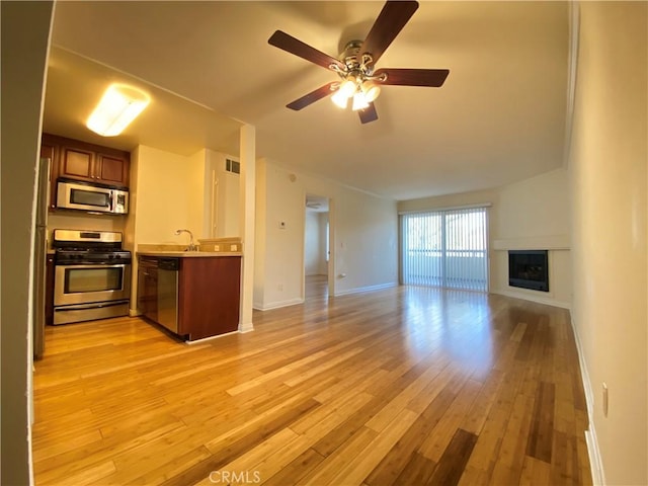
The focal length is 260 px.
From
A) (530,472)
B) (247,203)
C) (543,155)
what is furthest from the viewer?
(543,155)

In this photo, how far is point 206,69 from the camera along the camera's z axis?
2113 mm

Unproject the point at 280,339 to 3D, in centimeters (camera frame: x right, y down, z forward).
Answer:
(-46, 103, 278)

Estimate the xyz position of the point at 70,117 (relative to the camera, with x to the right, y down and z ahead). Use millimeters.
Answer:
(-2839, -1399, 2918)

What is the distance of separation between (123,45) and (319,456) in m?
2.88

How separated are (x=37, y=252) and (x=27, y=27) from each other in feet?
8.18

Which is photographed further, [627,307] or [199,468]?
[199,468]

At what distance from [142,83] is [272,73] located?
3.94 feet

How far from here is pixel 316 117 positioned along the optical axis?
286 cm

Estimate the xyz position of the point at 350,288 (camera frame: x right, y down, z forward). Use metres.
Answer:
(0.61, 1.02, 5.91)

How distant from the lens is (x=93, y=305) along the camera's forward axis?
3.35 metres

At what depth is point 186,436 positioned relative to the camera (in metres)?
1.35

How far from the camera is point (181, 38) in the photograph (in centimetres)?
181

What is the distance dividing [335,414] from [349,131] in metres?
2.89

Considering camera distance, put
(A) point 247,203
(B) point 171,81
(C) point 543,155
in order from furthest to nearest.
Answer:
(C) point 543,155 → (A) point 247,203 → (B) point 171,81

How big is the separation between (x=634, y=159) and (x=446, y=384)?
1.72 m

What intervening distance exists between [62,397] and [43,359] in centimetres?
86

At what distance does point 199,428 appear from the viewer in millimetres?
1408

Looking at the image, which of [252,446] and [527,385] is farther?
[527,385]

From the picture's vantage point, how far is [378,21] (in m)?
1.36

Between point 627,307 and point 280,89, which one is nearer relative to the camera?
point 627,307

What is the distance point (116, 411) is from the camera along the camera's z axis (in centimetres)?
154

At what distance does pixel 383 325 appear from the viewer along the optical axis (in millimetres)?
3363
